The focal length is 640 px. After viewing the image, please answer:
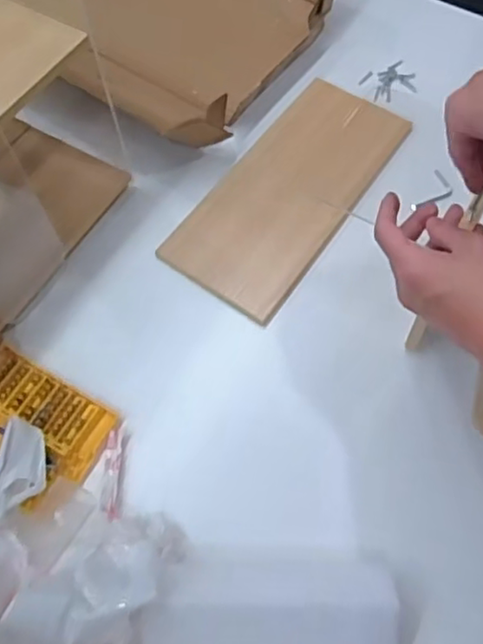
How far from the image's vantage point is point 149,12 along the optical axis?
3.164 feet

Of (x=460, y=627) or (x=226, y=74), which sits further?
(x=226, y=74)

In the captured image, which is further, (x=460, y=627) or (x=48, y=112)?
(x=48, y=112)

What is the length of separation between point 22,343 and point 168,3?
1.957ft

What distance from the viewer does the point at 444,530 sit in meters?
0.655

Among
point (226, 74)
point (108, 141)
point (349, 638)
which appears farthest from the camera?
point (226, 74)

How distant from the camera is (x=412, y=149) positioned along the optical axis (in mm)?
789

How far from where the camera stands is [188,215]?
761mm

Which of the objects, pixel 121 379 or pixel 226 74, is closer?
pixel 121 379

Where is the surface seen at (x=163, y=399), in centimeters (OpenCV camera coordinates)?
(-7.9, 7.4, 70.0)

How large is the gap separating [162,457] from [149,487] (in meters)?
0.030

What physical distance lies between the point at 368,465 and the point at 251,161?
1.250 feet

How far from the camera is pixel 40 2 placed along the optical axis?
96.0 cm

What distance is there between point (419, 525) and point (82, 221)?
0.463 m

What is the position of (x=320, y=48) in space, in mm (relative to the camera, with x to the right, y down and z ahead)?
(115, -400, 868)

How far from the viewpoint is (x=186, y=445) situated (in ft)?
2.238

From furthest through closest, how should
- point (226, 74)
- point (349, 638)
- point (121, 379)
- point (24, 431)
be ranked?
point (226, 74), point (121, 379), point (24, 431), point (349, 638)

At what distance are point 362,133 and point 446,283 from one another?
15.92 inches

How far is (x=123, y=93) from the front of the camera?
2.620 ft

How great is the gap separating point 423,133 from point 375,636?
56.1 centimetres

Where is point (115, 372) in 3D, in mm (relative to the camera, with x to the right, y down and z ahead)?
(-130, 47, 703)

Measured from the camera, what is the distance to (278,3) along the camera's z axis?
88.1 cm

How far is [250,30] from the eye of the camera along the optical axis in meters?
0.904
